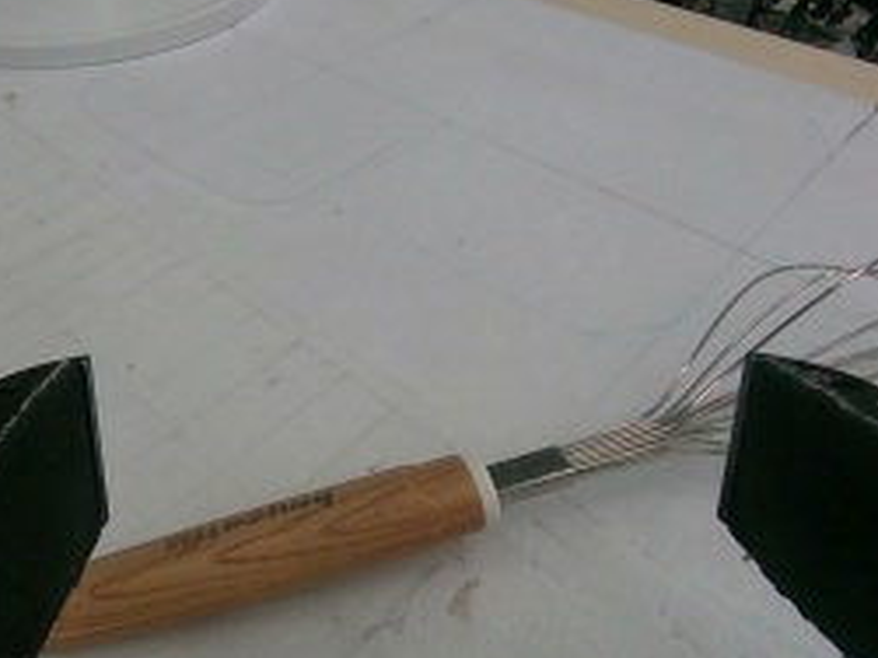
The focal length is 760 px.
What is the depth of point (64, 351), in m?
0.233
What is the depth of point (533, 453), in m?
0.196
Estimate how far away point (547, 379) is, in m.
0.217
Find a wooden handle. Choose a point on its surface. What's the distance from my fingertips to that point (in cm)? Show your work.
Where the fingertips would meet: at (391, 407), depth ≈ 11.2 cm
Wooden handle: at (309, 537), depth ≈ 16.4 cm
Ahead = object depth − fingertip depth = 16.4 − 11.2 = 5.2 cm
Right of the fingertips ≈ -1.4 cm
Down from the fingertips ≈ 3.1 cm
Distance = √(ahead² + right² + down²) = √(5.2² + (-1.4)² + 3.1²) = 6.2 cm
